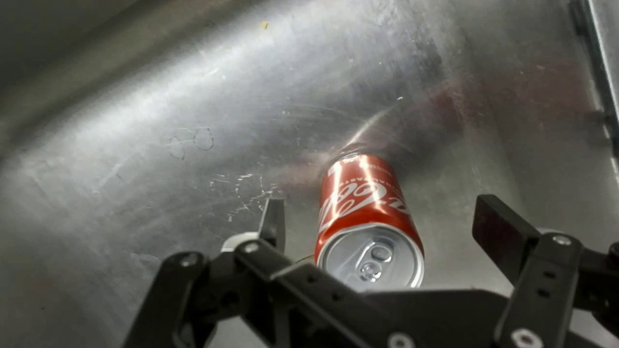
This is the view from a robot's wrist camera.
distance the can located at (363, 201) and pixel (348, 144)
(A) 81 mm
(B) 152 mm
A
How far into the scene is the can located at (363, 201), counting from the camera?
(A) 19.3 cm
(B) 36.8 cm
A
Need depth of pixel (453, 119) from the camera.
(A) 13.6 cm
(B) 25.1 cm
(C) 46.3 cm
B
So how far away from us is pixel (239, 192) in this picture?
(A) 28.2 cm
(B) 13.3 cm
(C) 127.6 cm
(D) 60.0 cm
A
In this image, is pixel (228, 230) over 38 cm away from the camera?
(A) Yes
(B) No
B
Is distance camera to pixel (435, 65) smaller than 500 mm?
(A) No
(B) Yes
B
